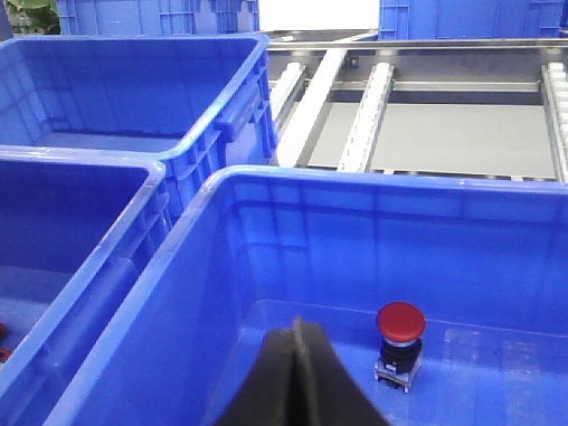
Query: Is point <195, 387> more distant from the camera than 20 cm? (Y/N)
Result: Y
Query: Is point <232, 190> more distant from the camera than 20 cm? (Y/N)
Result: Y
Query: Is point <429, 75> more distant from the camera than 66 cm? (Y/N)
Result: Y
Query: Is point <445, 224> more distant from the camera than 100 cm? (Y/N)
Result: N
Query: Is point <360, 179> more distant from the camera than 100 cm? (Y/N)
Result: N
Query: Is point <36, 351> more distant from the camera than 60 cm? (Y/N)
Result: N
